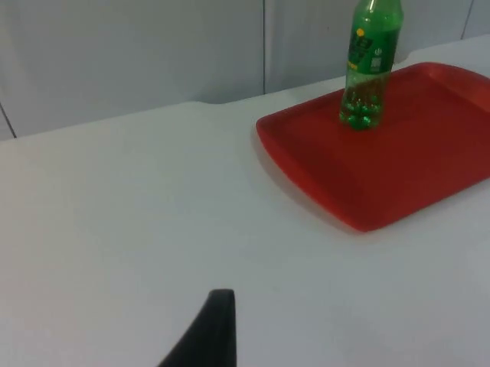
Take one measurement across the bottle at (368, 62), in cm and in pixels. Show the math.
Real size ≈ 5.6 cm
Edge pixels: (348, 60), (391, 66)
Size in the image = √((391 − 348)² + (66 − 60)²) = 43 px
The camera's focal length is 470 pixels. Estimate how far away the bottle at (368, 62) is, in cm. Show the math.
Distance = focal length × real size ÷ size in the image = 470 × 5.6 ÷ 43 = 61.2 cm
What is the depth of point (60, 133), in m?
0.704
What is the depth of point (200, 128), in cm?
70.5
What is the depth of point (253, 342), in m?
0.452
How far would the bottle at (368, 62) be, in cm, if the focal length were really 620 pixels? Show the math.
Distance = focal length × real size ÷ size in the image = 620 × 5.6 ÷ 43 = 80.7 cm
